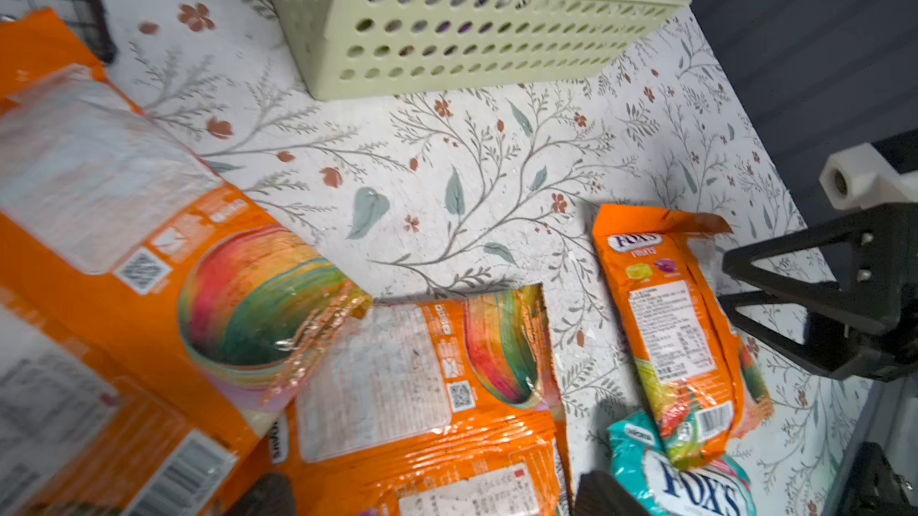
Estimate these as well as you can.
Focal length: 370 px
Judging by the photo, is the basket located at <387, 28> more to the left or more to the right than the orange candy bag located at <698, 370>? left
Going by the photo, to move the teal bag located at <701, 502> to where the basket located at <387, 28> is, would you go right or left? left
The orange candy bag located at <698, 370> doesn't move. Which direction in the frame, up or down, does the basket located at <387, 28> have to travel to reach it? down
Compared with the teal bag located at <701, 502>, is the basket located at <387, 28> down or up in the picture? up
